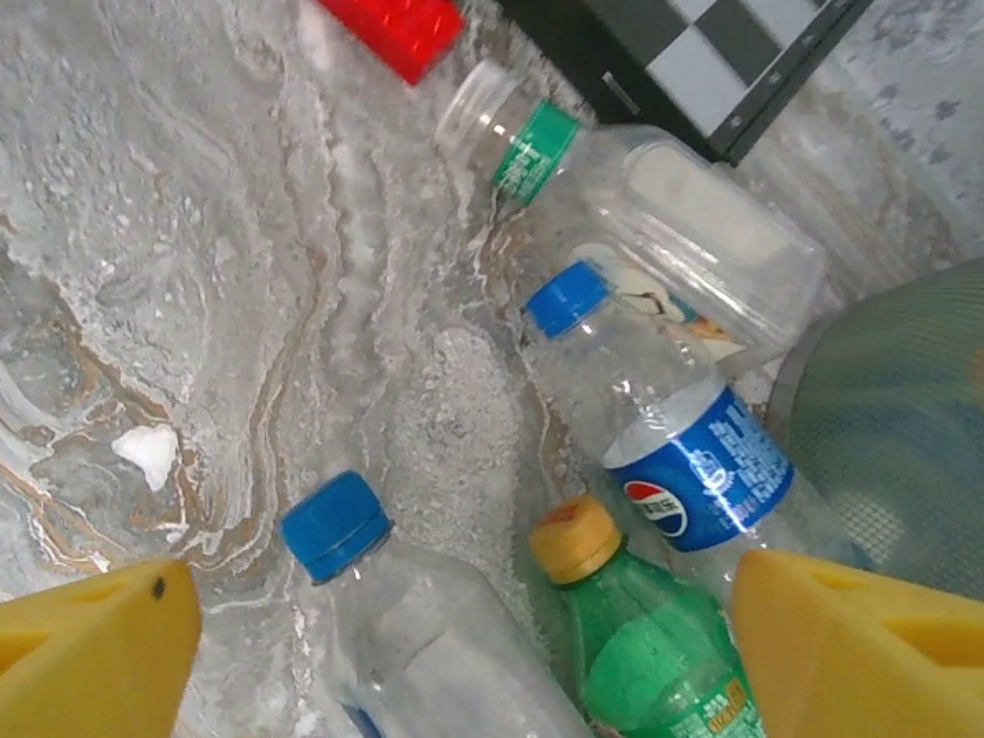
Along the gripper's pointing direction, would the blue-capped bottle at (x=399, y=624) lie beyond a 30 millimeters advance?
a) Yes
b) No
=> a
How far must you still advance to be level with the green bottle at (x=639, y=666)?
a) 72 millimeters
b) 44 millimeters
=> a
Horizontal and vertical move so the jaws point at the green bottle at (x=639, y=666)?
a) 57 millimeters to the left, then 110 millimeters down
b) 57 millimeters to the left, then 110 millimeters up
c) 57 millimeters to the right, then 110 millimeters down
d) 57 millimeters to the right, then 110 millimeters up
=> c
